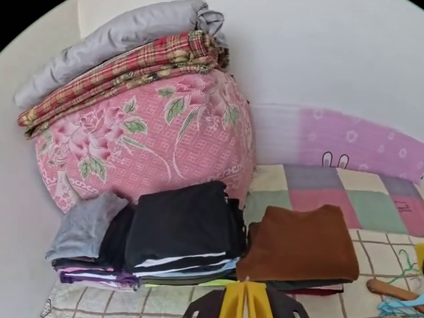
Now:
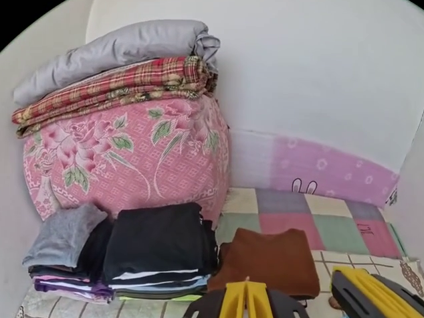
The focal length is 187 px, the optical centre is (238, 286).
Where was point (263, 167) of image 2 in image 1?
[289, 141]
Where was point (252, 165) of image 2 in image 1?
[278, 139]
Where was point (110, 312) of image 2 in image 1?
[137, 300]
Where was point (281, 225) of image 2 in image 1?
[314, 202]
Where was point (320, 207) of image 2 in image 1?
[354, 183]
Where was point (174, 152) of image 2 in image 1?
[191, 129]
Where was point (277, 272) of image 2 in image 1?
[312, 253]
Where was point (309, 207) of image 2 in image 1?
[343, 182]
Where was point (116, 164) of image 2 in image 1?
[131, 149]
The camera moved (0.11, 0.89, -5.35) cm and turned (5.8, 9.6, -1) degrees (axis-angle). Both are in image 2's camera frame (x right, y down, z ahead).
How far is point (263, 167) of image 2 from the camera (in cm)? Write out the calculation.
Same point in image 1: (289, 141)
Lens distortion: too large to triangulate
Depth by eye ≈ 128.0 cm
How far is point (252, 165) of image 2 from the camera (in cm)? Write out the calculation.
Same point in image 1: (278, 139)
Lens distortion: too large to triangulate
Depth by eye ≈ 126.8 cm
